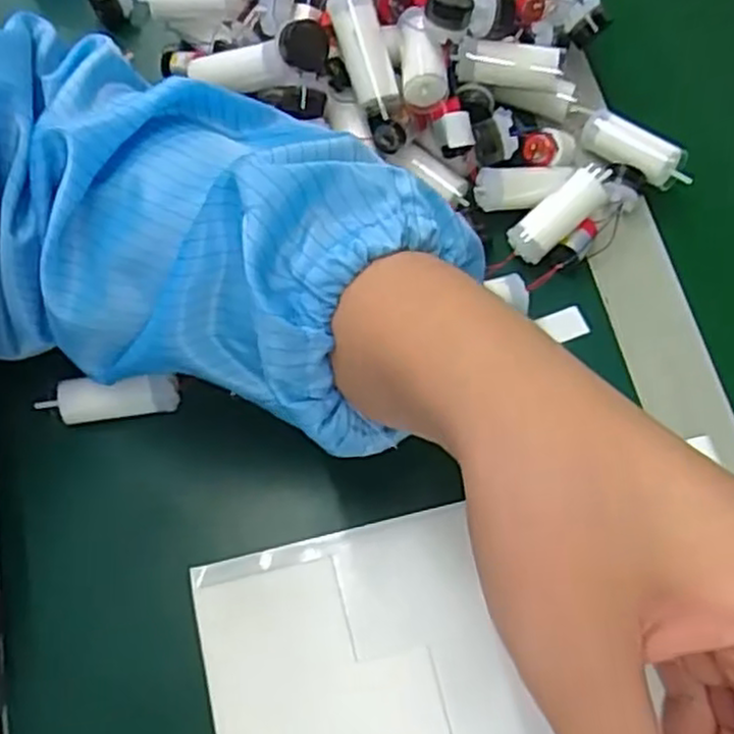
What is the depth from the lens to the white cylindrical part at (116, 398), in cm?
33.2
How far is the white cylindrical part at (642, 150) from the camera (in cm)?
37.5
